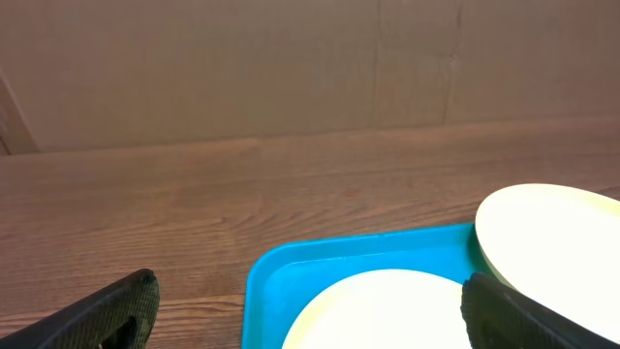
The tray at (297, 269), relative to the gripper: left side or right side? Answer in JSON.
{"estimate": "left"}
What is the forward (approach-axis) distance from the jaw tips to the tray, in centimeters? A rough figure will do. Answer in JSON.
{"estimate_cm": 17}
